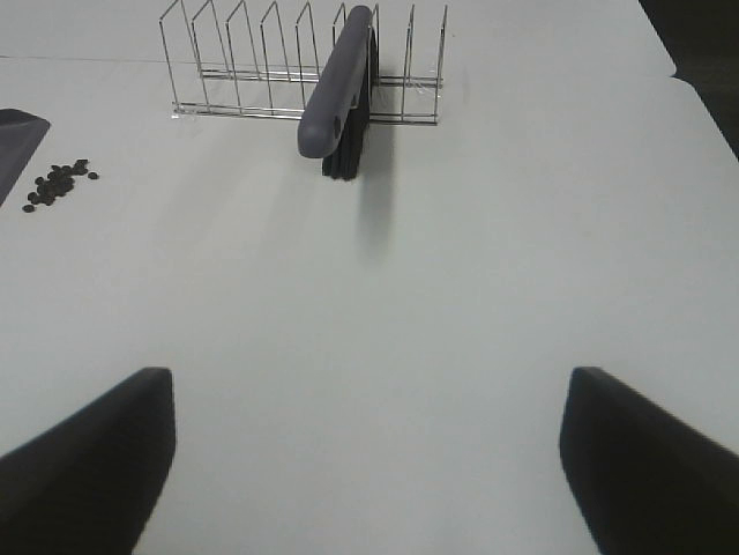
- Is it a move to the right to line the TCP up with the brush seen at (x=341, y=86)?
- No.
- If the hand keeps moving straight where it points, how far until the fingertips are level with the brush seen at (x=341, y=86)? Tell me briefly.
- Roughly 38.0 cm.
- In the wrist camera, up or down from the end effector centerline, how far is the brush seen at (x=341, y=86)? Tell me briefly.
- Around 3.5 cm up, I think.
